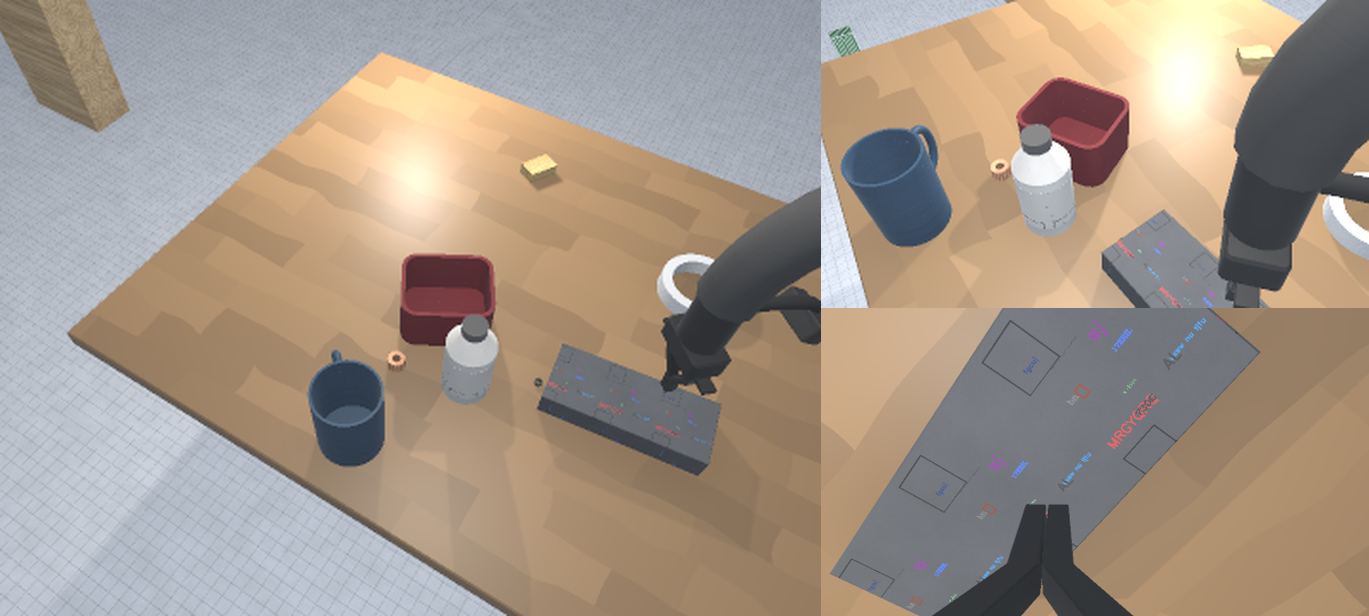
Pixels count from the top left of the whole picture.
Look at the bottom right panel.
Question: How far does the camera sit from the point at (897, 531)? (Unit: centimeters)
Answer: 20.8 centimeters

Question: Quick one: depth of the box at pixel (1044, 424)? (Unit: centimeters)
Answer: 18.5 centimeters

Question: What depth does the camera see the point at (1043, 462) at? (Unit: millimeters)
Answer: 193 millimeters

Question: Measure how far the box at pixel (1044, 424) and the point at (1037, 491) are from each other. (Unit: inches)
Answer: 1.2 inches

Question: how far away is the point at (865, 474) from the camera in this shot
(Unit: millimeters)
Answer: 233 millimeters

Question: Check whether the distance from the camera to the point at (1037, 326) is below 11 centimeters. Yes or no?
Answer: no

